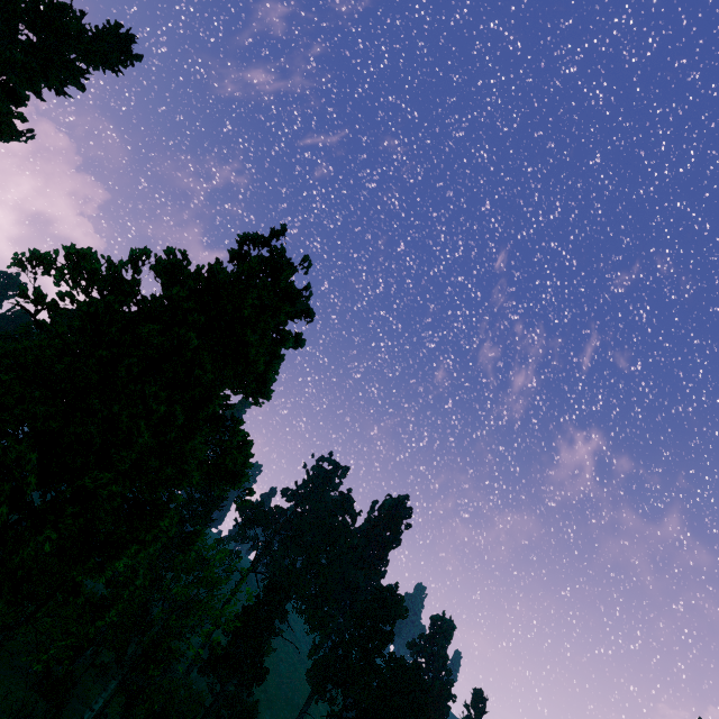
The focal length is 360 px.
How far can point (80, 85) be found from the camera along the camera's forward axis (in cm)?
5538

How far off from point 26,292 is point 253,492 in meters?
14.2

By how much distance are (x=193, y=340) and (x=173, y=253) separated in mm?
4347

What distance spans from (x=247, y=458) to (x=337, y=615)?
221 ft

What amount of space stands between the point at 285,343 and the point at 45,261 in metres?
9.08

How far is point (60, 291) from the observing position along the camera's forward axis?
13391 millimetres

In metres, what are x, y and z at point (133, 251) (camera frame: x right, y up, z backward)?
(-8.00, 3.83, -12.71)

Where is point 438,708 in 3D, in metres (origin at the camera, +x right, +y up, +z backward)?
(16.50, -72.65, -74.88)

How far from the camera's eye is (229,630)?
140 ft

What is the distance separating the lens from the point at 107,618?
1402 centimetres

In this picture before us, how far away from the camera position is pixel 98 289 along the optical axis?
1144 cm

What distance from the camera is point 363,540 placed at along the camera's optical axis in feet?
258

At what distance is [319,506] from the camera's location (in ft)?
250

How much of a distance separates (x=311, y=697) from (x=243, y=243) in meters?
84.1

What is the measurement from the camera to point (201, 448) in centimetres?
1414

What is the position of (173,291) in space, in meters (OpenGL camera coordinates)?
(-6.31, 2.31, -12.20)

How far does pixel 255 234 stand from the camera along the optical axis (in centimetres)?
1844
